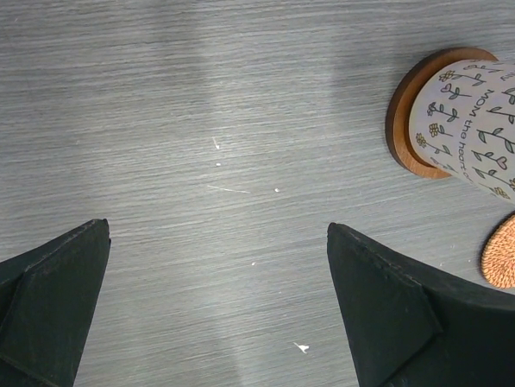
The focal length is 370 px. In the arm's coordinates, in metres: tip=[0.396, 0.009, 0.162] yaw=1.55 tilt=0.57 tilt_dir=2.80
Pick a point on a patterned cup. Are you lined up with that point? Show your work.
Patterned cup: pixel (496, 111)
Where the gripper would land: (182, 143)
Gap right in the image ≈ 0.183 m
Gap up in the image ≈ 0.032 m
Image right, in the arm's axes = (cos(yaw), sin(yaw)) = (cos(1.55), sin(1.55)) = (0.021, 1.000)
Image up, in the arm's axes = (-sin(yaw), cos(yaw)) = (-1.000, 0.021)
Move = gap right * image right + gap up * image up = 0.183 * (0.021, 1.000) + 0.032 * (-1.000, 0.021) = (-0.028, 0.184) m
Target = tip + move = (0.396, 0.009) + (-0.028, 0.184) = (0.368, 0.193) m
Distance to move = sqrt((-0.028)^2 + 0.184^2) = 0.186 m
Lined up (within 0.02 m)? 0.186 >= 0.02, so no
